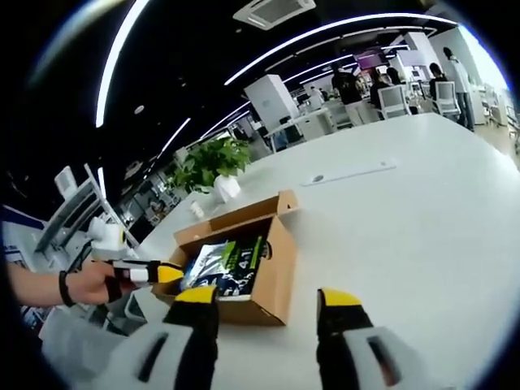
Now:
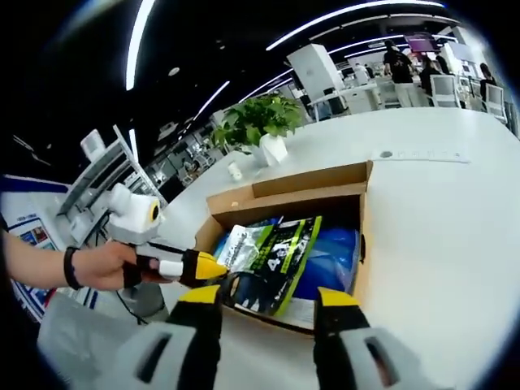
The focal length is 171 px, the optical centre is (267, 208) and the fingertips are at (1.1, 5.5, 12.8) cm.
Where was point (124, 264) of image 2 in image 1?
[106, 278]
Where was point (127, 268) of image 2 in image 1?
[108, 282]
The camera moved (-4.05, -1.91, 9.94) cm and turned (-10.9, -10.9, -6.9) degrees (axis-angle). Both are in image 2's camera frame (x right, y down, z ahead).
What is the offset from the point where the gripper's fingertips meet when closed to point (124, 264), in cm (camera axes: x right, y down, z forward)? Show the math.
In image 1: (106, 278)
Lens distortion: too large to triangulate
Depth ≈ 16.3 cm
Right of the camera ≈ -19.3 cm
Down from the camera ≈ 7.6 cm
From the fingertips = (right, down, depth) − fingertips = (-19.3, 7.6, 16.3) − (1.1, 5.5, 12.8) = (-20.4, 2.1, 3.5) cm
If I closed now, would that point be between the fingertips? no
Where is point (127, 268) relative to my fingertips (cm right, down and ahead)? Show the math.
In image 1: (108, 282)
Lens distortion: too large to triangulate
Depth ≈ 16.7 cm
Right of the camera ≈ -19.4 cm
Down from the camera ≈ 8.3 cm
From the fingertips = (right, down, depth) − fingertips = (-19.4, 8.3, 16.7) − (1.1, 5.5, 12.8) = (-20.5, 2.8, 3.9) cm
If I closed now, would that point be between the fingertips? no
